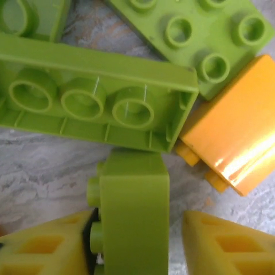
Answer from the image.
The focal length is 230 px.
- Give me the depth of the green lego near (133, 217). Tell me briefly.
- Roughly 62 mm.
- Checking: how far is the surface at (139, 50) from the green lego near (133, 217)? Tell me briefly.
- Estimated: 59 mm.
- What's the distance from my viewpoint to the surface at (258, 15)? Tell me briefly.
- Depth: 70 mm.
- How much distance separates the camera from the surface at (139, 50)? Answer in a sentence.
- I'd estimate 84 mm.
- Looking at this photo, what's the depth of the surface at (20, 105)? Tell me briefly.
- Roughly 71 mm.
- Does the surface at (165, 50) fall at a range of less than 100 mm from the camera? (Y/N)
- Y
